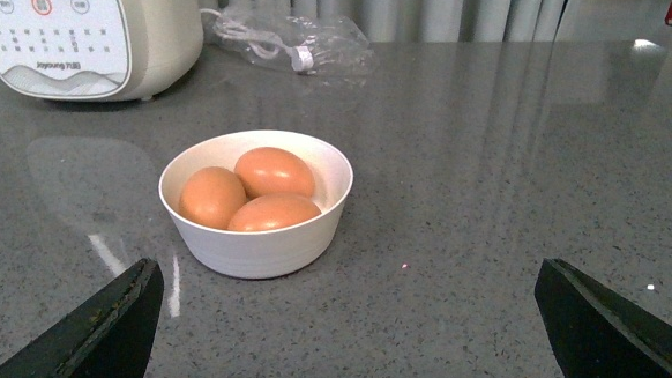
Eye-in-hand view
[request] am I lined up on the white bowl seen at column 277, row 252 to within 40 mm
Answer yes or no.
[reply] No.
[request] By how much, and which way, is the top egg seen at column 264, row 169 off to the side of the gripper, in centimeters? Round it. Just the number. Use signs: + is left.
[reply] 3
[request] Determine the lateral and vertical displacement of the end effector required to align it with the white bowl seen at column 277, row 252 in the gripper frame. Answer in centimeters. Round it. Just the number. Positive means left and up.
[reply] [2, -9]
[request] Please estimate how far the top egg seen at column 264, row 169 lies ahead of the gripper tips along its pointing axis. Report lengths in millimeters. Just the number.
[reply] 185
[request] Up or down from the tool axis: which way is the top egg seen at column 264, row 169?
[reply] down
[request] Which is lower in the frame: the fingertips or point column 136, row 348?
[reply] Point column 136, row 348.
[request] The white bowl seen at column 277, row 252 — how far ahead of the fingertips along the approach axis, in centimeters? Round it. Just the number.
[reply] 12
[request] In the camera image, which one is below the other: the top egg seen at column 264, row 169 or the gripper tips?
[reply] The gripper tips.
